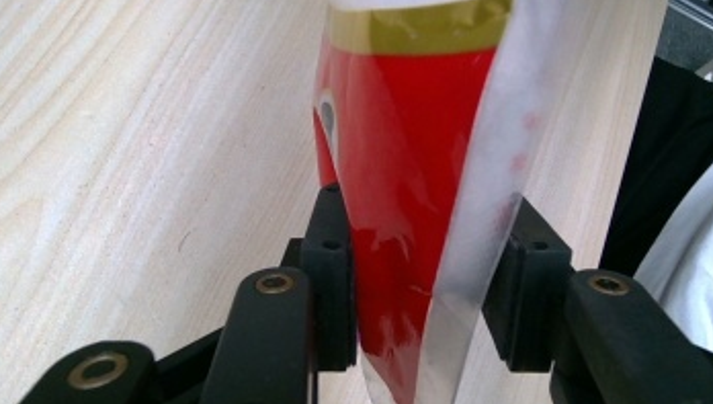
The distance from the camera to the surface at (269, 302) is 0.072 m.
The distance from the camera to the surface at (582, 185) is 0.223 m.
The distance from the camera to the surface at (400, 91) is 0.067 m.
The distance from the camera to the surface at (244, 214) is 0.198 m.
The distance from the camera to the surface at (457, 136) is 0.065 m.
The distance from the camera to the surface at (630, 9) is 0.257 m.
